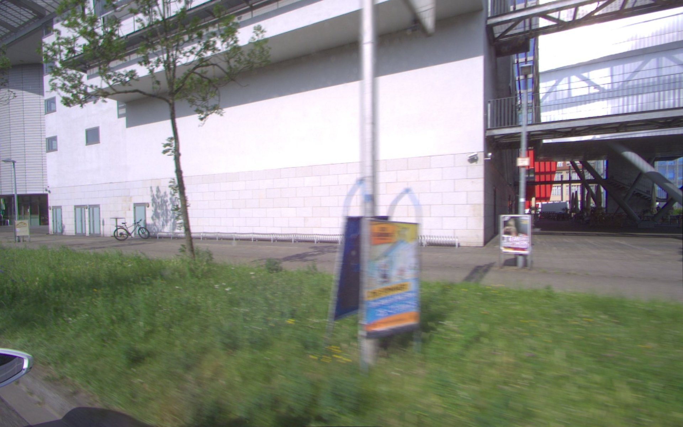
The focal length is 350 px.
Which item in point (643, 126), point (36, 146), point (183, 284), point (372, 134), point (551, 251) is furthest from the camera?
point (36, 146)

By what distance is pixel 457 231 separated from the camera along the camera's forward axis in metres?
13.3

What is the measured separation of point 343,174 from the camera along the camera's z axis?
1555cm

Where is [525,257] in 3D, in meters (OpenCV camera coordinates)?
(4.34, 0.84, 8.26)

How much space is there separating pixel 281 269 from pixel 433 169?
821 centimetres

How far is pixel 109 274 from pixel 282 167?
1138cm

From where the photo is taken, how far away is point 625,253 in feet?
34.8

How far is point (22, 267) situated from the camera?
7.63m

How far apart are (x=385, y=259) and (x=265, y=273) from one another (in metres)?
4.72

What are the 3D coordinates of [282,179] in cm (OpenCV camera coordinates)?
(-289, -190, 1714)

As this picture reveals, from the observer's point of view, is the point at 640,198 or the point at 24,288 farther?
the point at 640,198

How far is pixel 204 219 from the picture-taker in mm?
19833

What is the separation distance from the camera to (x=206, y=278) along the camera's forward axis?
649 cm

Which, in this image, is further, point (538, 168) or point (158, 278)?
point (538, 168)

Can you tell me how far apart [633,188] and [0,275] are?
139 ft

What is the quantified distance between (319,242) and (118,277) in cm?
1002

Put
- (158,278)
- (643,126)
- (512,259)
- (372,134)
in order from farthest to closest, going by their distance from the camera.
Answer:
(643,126)
(512,259)
(158,278)
(372,134)

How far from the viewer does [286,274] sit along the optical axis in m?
7.29

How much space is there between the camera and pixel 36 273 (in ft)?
21.2

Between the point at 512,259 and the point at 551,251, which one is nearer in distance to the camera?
the point at 512,259

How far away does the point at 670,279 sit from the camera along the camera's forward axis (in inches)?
273

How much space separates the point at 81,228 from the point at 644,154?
35712 millimetres

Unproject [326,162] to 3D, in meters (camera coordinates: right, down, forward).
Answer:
(-0.70, -2.51, 15.97)
